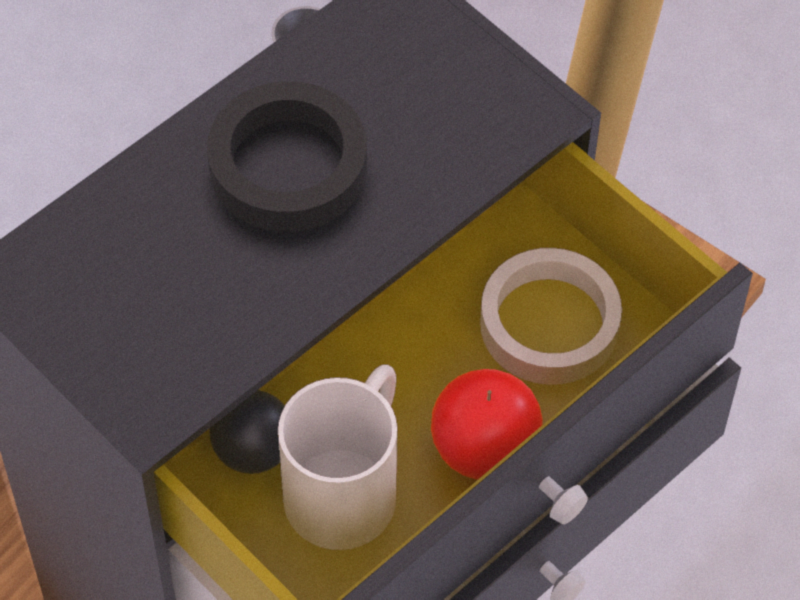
[request] how far away is the ball at pixel (249, 434) from the camera in this shot
Answer in m. Roughly is fine. Return JSON.
[reply] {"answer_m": 1.5}
[request] dist the mug at pixel (340, 447) to the spot at pixel (313, 328) (m)? Roughly is fine. Return JSON.
[reply] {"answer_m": 0.1}
[request] Determine the distance from the spot at pixel (23, 202) to the ball at pixel (249, 434). Answer in m. Roughly is fine. Return JSON.
[reply] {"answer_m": 1.6}
[request] the depth at the spot at pixel (62, 595) (m)? Roughly is fine. Return JSON.
[reply] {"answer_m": 1.9}
[request] The spot at pixel (23, 202) or the spot at pixel (35, 511), farther from camera? Return JSON.
[reply] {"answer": "spot at pixel (23, 202)"}
